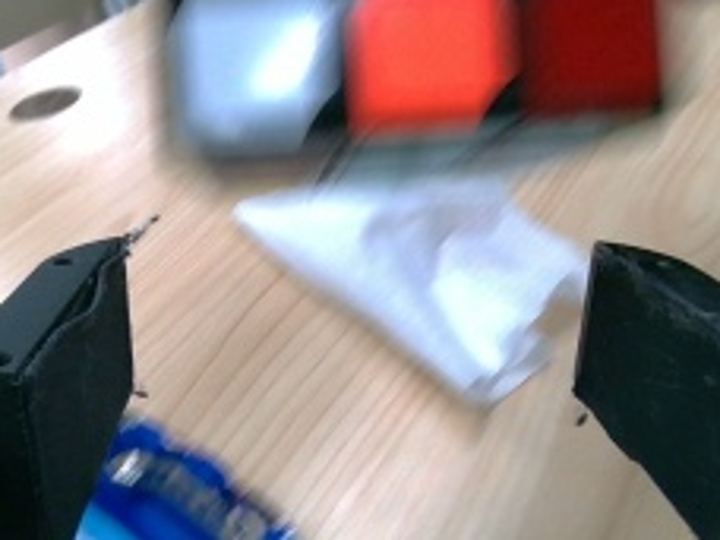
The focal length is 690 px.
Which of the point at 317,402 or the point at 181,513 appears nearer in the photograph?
the point at 181,513

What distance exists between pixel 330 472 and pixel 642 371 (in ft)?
0.411

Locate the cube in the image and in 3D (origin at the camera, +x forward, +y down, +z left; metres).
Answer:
(424, 39), at (0.103, -0.034, -0.009)

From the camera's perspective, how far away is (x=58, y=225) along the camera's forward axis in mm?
319

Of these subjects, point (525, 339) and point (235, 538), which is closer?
point (235, 538)

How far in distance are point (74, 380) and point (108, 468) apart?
0.116m

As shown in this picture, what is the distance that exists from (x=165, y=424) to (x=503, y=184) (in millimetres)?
175

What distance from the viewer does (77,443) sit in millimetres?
79

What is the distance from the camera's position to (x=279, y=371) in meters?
0.232

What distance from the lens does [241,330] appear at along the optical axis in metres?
0.250

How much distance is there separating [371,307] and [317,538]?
9.2 cm

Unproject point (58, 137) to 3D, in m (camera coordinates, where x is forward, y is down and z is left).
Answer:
(0.397, -0.080, 0.182)

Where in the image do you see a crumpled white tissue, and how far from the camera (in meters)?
(440, 276), 0.260 meters

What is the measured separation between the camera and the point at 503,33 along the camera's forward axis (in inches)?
4.16

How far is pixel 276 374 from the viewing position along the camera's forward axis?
23.0cm

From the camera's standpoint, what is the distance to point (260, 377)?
0.755ft

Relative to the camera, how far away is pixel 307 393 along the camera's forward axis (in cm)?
22.3

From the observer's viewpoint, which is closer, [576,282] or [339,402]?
[339,402]

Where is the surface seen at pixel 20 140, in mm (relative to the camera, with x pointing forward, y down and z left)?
(401, -80, 208)
